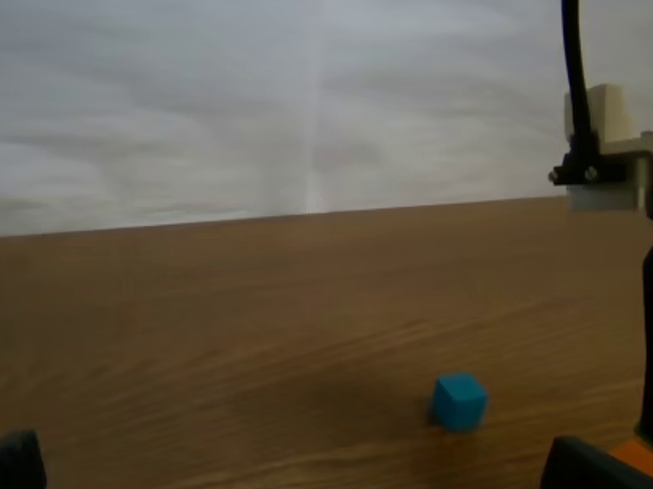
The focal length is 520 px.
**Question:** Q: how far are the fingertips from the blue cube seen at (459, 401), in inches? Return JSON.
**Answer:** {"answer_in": 11.2}

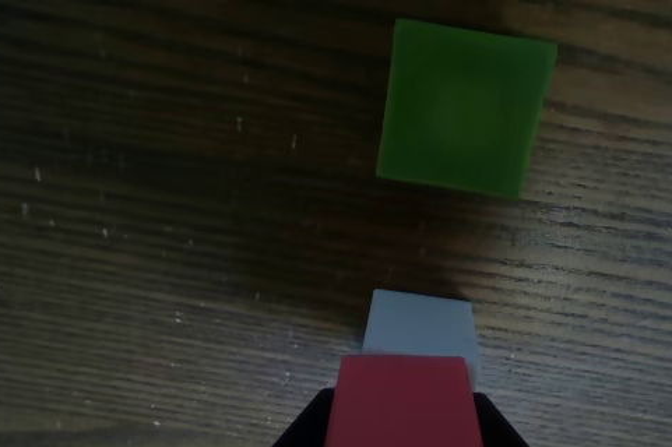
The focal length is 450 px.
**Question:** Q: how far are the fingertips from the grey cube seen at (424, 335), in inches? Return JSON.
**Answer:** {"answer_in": 0.8}

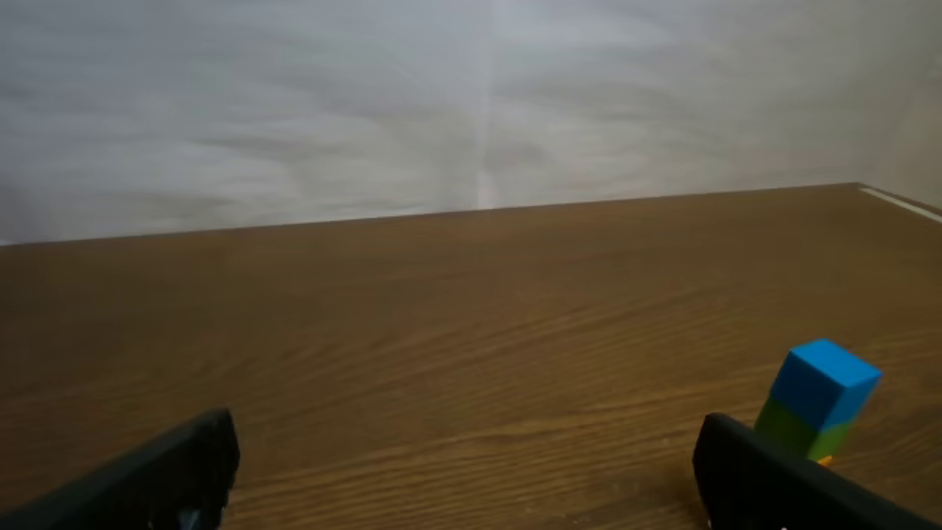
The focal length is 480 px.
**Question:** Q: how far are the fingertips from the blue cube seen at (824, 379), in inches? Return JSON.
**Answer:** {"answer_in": 8.1}

